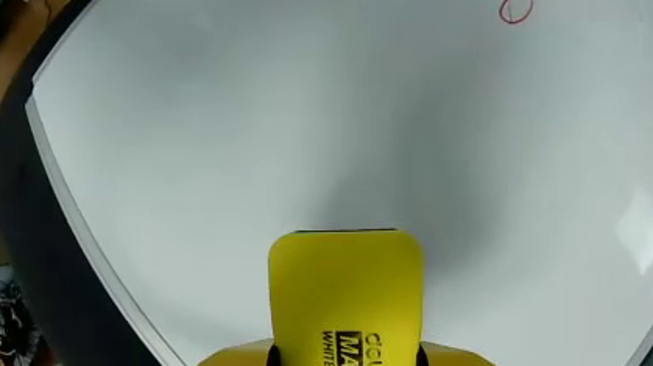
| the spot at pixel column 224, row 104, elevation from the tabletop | 0.0 cm |
